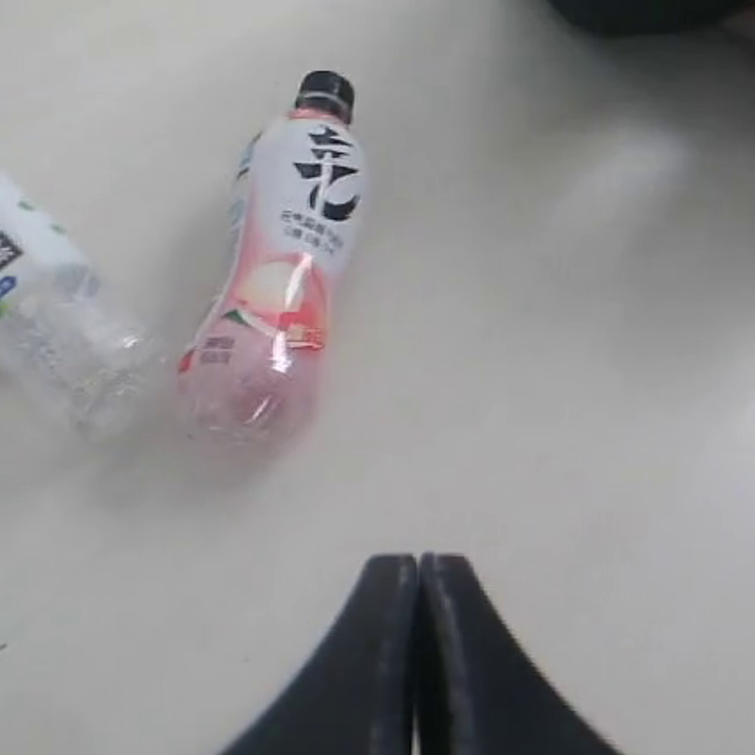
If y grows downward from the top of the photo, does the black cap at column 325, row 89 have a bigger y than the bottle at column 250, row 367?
no
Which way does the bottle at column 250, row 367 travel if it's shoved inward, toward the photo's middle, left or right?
right
